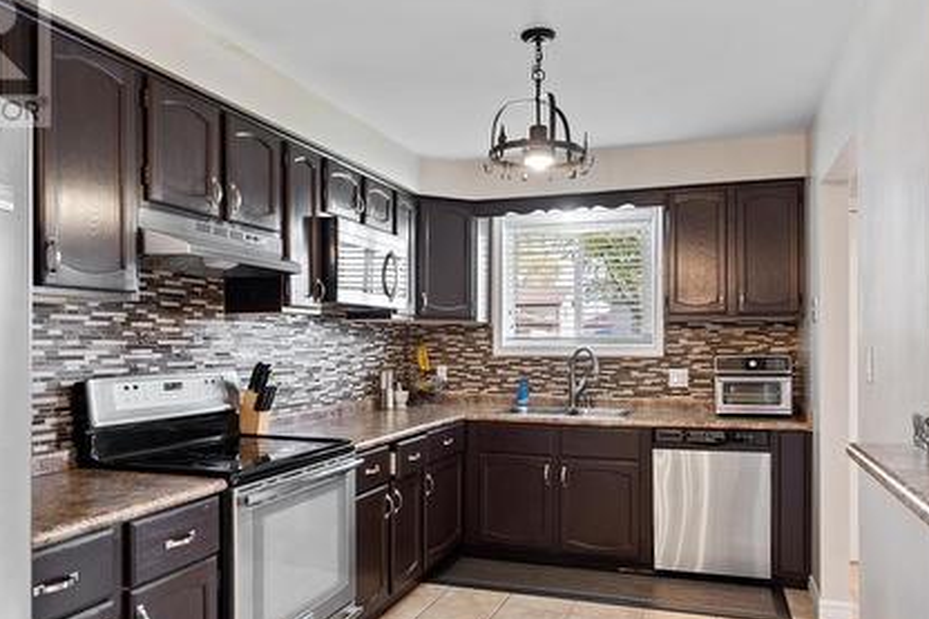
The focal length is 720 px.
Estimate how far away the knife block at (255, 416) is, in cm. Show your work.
Edge pixels: (249, 390), (249, 434)
Real size ≈ 19.6 cm
Apparent size = 434 - 390 = 44 px
Depth = focal length × real size / apparent size = 720 × 19.6 / 44 = 320.7 cm
